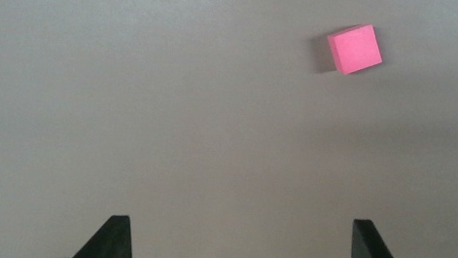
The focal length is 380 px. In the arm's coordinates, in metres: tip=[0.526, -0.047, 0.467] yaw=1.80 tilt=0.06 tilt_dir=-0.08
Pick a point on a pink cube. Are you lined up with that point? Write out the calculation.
Pink cube: pixel (354, 45)
Going straight down, the gripper lands at: (264, 94)
Error right in the image ~ 0.137 m
Error up in the image ~ 0.079 m
Image right, in the arm's axes = (cos(yaw), sin(yaw)) = (cos(1.80), sin(1.80)) = (-0.227, 0.974)
Image up, in the arm's axes = (-sin(yaw), cos(yaw)) = (-0.974, -0.227)
Move = error right * image right + error up * image up = 0.137 * (-0.227, 0.974) + 0.079 * (-0.974, -0.227) = (-0.108, 0.116) m
Goal = tip + move = (0.526, -0.047) + (-0.108, 0.116) = (0.418, 0.069) m
Distance to move = sqrt((-0.108)**2 + 0.116**2) = 0.158 m
Lined up (within 0.02 m)? 0.158 >= 0.02, so no
